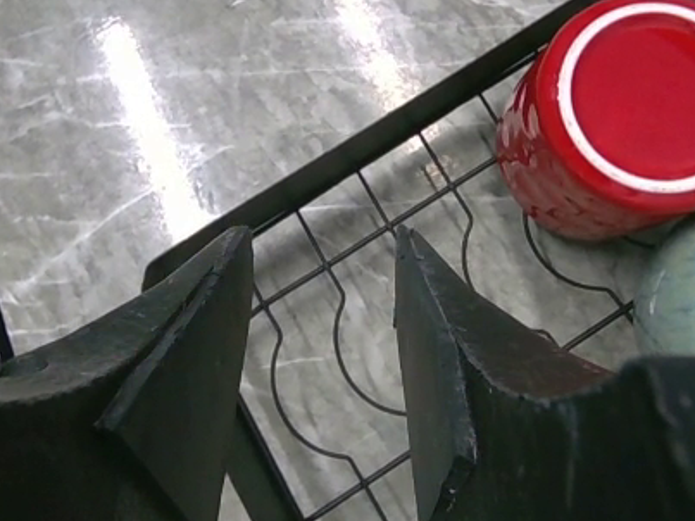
Does the right side of the frame lie nearer to the red mug than the left side does? -> yes
From which side should air be blown at the red mug to move it toward the photo's middle, left or right? -> right
